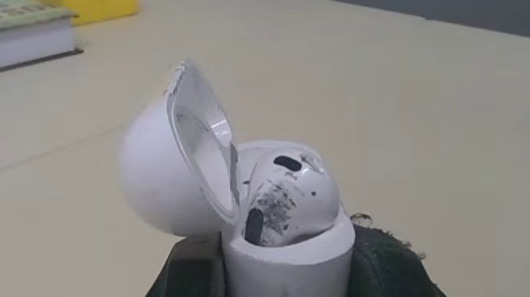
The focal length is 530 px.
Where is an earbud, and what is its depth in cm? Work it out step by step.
Location: (293, 196)
Opposite edges: (248, 197), (338, 197)
Size in the image = 338 - 248 = 90 px
Real size ≈ 1.3 cm
Depth = focal length * real size / size in the image = 530 * 1.3 / 90 = 7.7 cm
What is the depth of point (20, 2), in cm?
48.8
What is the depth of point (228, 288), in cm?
7.9
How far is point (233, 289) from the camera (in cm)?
7.7
